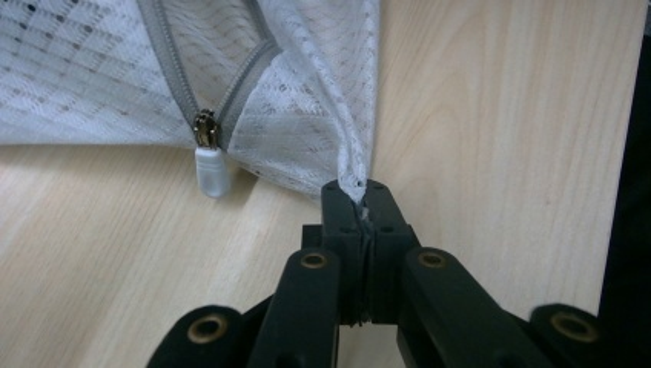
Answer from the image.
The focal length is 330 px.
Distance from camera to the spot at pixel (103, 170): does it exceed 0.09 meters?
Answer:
Yes
